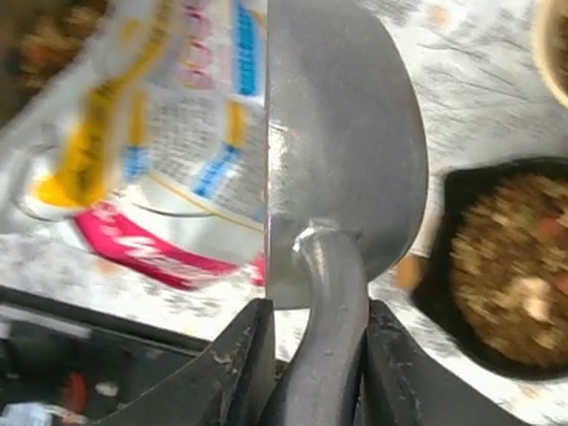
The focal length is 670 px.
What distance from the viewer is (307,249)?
0.476 feet

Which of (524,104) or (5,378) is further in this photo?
(5,378)

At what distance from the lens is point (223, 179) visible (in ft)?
1.35

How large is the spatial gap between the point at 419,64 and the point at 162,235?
222 millimetres

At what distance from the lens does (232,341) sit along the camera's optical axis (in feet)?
0.38

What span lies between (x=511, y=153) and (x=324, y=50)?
309 mm

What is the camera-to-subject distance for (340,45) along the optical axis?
0.16m

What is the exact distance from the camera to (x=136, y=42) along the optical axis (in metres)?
0.34

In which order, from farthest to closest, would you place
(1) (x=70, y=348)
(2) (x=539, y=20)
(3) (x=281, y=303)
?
(1) (x=70, y=348), (2) (x=539, y=20), (3) (x=281, y=303)

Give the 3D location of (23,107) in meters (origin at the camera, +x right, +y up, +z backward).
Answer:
(-0.186, 0.076, -0.491)

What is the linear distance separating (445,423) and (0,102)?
1.503ft

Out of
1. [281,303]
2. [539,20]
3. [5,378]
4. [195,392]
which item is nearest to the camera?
[195,392]

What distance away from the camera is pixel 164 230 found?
41.6 cm

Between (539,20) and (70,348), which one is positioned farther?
(70,348)

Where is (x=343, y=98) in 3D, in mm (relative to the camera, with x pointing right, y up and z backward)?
(14, 26, -153)

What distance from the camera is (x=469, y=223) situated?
1.305 ft

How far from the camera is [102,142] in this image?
366 millimetres

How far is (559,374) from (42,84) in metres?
0.39

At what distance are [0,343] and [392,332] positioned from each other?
0.56 meters

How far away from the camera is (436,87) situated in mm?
474

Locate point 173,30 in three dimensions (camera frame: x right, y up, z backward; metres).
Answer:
(-0.063, 0.105, -0.392)

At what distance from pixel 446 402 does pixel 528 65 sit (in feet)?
1.30

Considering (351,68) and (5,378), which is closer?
(351,68)
